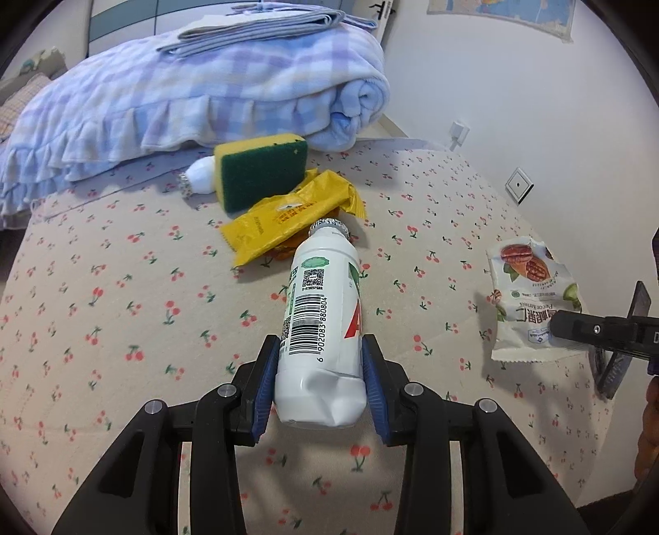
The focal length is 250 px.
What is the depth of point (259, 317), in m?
0.170
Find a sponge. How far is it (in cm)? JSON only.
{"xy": [255, 170], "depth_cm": 20.7}
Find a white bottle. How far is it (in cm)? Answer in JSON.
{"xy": [319, 381], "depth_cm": 8.6}
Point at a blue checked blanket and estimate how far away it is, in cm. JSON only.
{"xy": [316, 80], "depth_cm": 20.3}
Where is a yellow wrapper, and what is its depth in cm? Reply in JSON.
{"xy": [273, 219], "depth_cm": 20.5}
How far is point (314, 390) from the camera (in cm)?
8.5
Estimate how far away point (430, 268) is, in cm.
23.1
